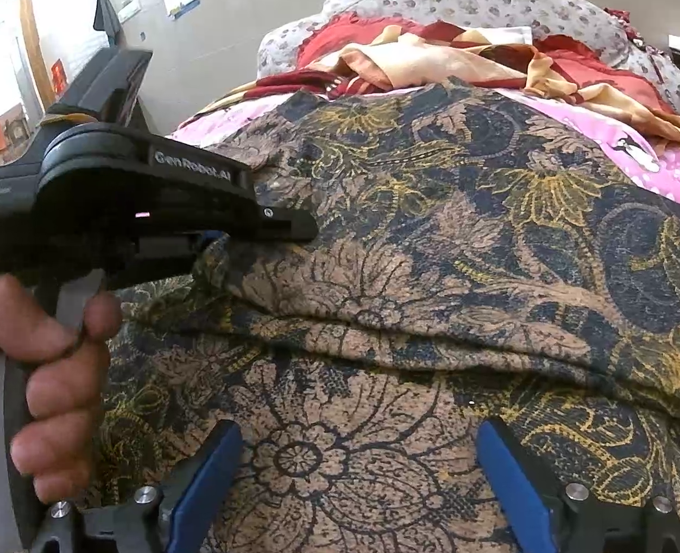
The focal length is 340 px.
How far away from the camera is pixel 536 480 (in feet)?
0.200

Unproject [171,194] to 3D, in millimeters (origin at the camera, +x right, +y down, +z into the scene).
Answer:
(-59, -31, 106)

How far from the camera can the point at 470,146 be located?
202 mm

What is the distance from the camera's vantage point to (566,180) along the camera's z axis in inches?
6.38

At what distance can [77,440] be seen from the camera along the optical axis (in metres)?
0.078

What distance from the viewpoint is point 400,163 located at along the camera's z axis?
21.3cm

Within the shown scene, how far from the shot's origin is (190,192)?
4.36 inches

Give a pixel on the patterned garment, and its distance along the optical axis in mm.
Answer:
(460,253), 147 mm

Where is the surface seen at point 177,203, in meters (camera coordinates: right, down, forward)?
(-0.059, -0.029, 0.112)

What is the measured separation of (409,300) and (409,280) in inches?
0.44

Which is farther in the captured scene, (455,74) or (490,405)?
(455,74)

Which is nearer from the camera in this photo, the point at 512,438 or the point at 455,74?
the point at 512,438

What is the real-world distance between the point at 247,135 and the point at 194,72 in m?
1.377

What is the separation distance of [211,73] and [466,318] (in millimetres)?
1597

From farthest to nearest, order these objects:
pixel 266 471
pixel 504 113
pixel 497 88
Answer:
pixel 497 88 → pixel 504 113 → pixel 266 471

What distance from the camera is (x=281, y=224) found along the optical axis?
163mm

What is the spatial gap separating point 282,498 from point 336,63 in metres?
0.442

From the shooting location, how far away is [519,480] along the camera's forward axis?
0.065 metres
